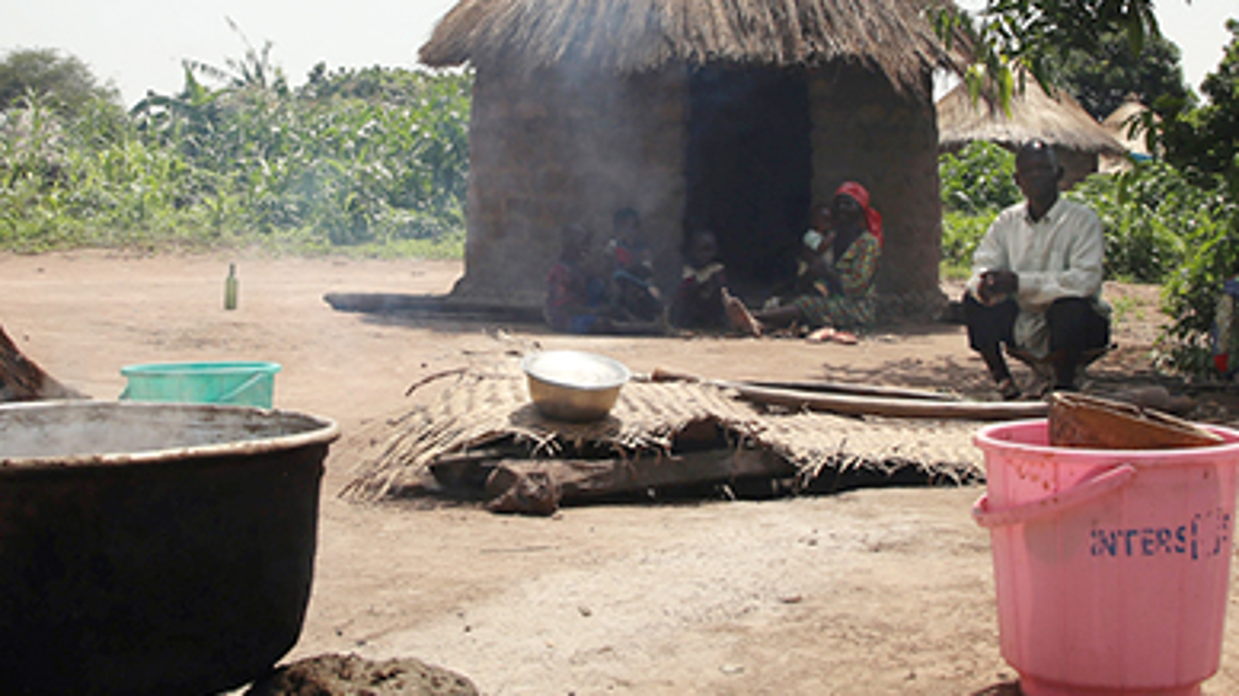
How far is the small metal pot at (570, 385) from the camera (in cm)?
470.7
